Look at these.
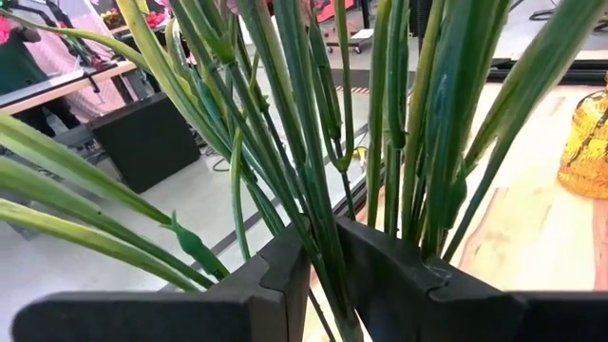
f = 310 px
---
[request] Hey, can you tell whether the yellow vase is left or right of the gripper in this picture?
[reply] right
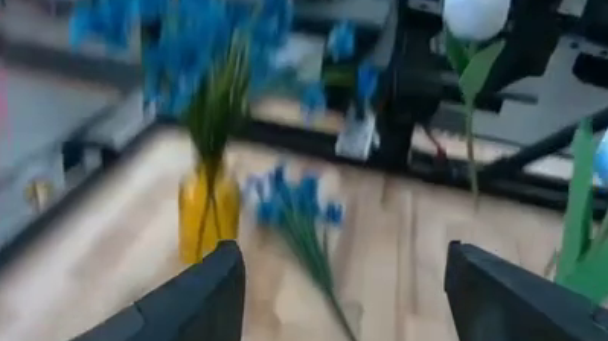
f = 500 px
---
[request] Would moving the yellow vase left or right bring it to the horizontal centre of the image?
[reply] right
